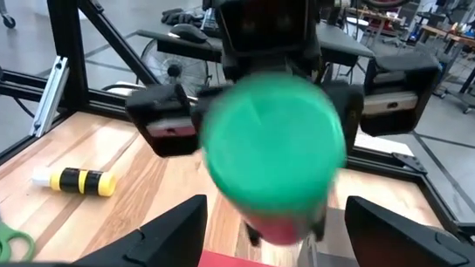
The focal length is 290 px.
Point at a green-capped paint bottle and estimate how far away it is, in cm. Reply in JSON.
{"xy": [272, 134], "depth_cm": 6.3}
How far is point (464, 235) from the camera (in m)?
0.464
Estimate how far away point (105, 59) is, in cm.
290.9
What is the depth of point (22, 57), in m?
2.516
